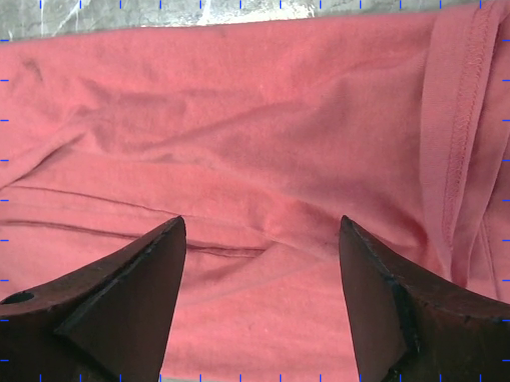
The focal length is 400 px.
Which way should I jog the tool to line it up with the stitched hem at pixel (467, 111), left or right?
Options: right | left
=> right
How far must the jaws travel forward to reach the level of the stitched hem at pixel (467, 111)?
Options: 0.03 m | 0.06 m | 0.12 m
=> 0.06 m
